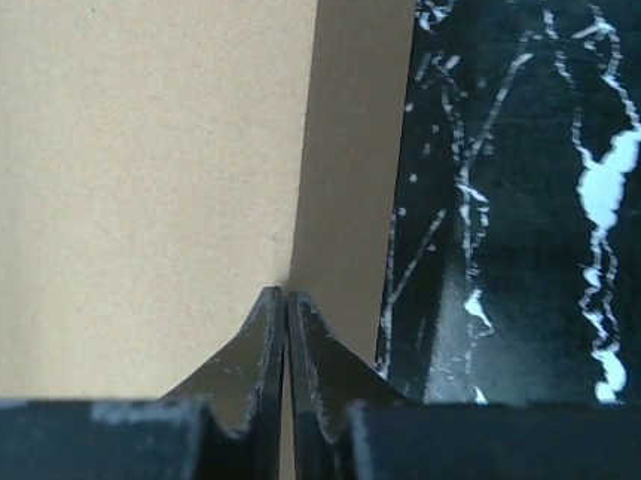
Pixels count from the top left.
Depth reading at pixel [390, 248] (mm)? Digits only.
199
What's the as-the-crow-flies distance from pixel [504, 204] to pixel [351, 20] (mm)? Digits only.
72
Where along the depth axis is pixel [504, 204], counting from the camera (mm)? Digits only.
179
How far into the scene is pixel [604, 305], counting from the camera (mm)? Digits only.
168
